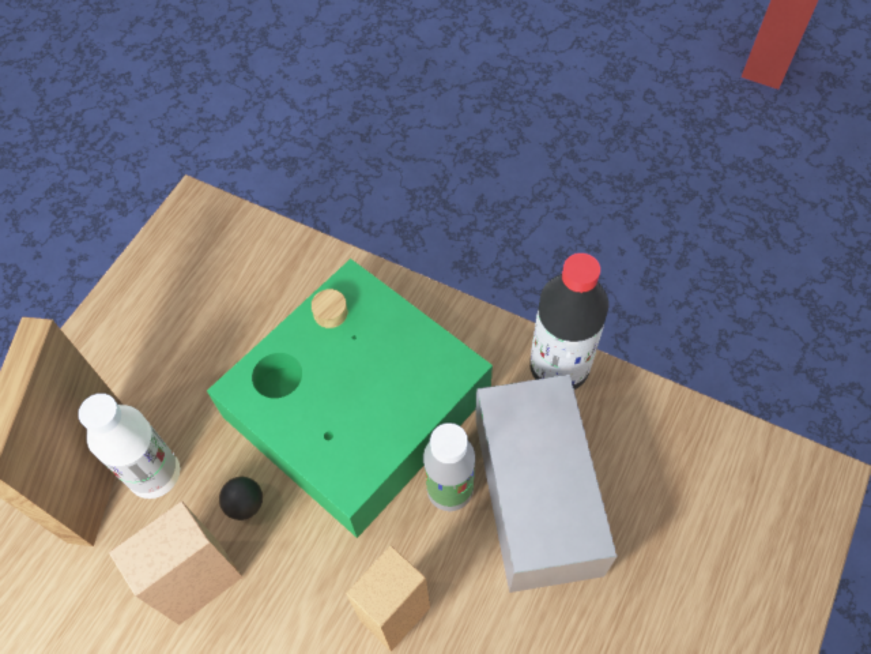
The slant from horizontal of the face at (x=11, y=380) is 0°.
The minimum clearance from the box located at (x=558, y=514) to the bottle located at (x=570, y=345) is 0.6 inches.
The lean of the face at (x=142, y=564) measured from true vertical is 90°.
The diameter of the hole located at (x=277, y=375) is 1.9 inches.
